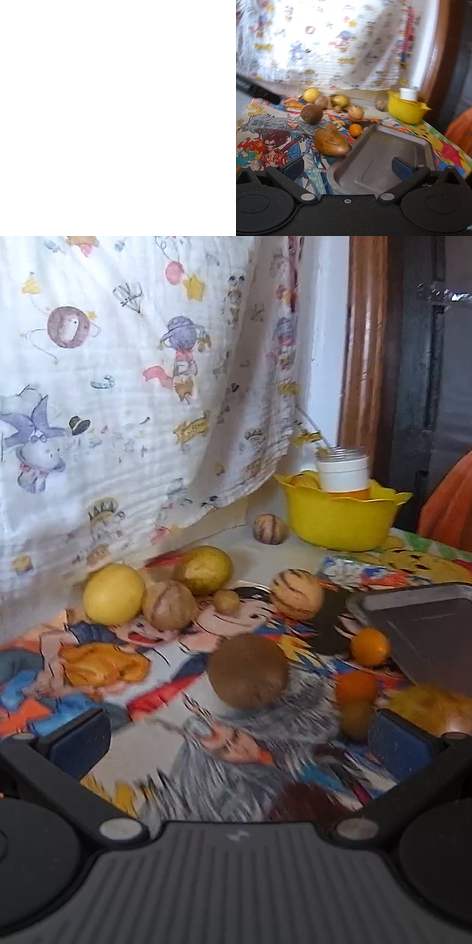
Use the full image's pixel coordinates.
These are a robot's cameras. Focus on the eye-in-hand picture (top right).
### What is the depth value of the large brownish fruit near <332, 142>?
22.9 cm.

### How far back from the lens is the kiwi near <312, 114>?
32.4 cm.

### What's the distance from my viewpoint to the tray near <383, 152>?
30.8 cm.

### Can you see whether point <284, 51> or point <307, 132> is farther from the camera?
Point <284, 51>.

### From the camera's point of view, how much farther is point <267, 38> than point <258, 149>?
13.1 cm.

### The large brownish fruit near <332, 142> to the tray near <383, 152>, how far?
13.8 cm.

